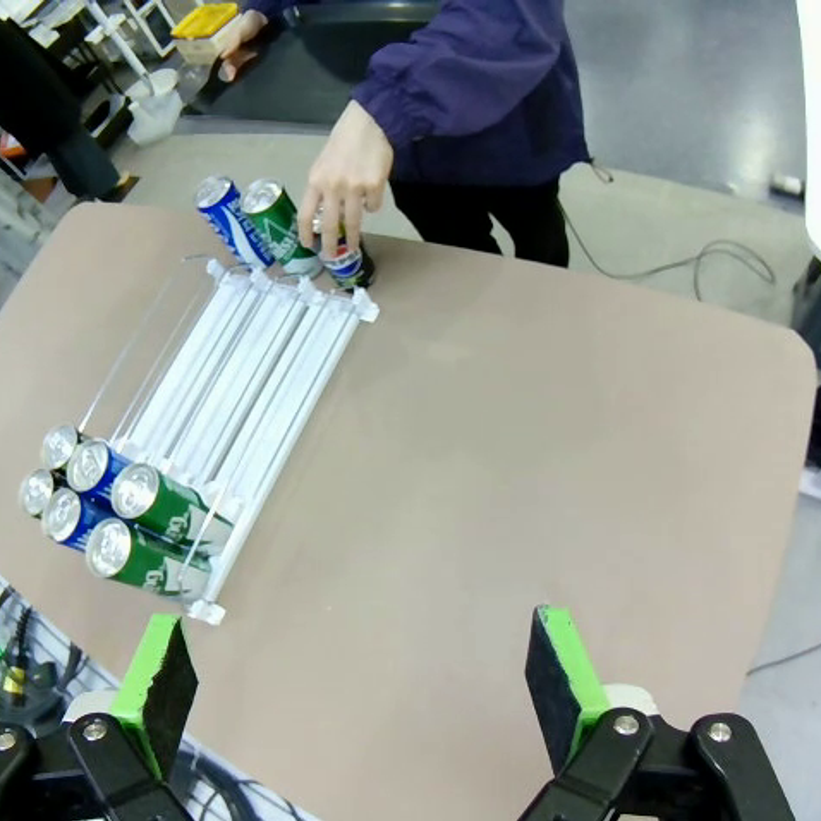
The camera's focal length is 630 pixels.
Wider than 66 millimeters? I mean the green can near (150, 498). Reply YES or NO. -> NO
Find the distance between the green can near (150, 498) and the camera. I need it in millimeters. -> 505
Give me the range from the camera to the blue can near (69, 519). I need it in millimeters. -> 528
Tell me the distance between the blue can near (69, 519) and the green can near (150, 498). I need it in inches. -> 3.9
